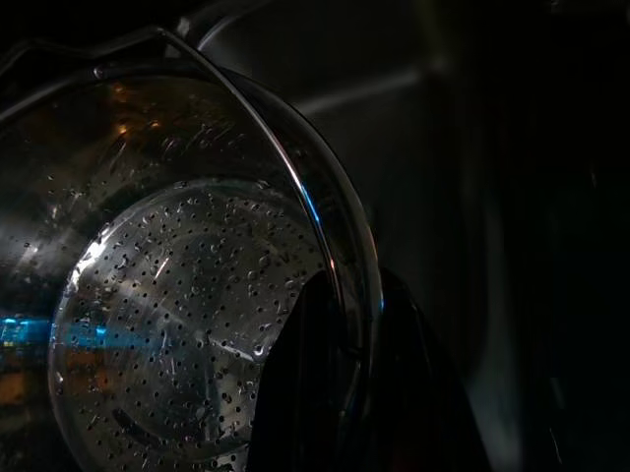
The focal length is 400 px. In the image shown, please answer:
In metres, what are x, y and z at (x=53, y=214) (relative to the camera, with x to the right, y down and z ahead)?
(-0.107, -0.007, 0.163)

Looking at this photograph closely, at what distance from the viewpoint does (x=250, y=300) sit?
0.144 m

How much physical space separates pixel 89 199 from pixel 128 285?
4.0cm

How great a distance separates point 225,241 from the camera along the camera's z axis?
0.502ft

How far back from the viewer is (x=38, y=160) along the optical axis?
0.150 meters

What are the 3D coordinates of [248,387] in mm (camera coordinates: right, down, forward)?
(-22, 53, 134)

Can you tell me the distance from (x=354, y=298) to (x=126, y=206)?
12.7 centimetres

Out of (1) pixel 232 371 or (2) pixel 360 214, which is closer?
(2) pixel 360 214

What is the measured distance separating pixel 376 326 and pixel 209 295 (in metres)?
0.089

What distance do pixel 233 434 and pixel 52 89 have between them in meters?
0.128

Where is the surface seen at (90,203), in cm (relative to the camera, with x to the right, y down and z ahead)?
(-9.3, -1.2, 16.6)

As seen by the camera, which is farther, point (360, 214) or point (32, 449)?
point (32, 449)

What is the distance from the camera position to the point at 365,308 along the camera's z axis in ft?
0.257

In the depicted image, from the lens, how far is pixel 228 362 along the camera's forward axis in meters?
0.140

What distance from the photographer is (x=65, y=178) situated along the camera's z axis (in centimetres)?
15.8

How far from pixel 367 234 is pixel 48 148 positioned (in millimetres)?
132

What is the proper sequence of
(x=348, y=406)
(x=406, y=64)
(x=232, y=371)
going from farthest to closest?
(x=406, y=64)
(x=232, y=371)
(x=348, y=406)

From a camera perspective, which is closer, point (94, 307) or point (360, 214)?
point (360, 214)

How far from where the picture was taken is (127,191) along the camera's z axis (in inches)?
6.52

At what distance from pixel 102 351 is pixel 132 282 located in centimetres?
3.0

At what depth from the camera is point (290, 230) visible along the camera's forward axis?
143 mm

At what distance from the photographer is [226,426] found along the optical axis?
5.35 inches

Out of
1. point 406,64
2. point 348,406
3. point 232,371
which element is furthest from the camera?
point 406,64
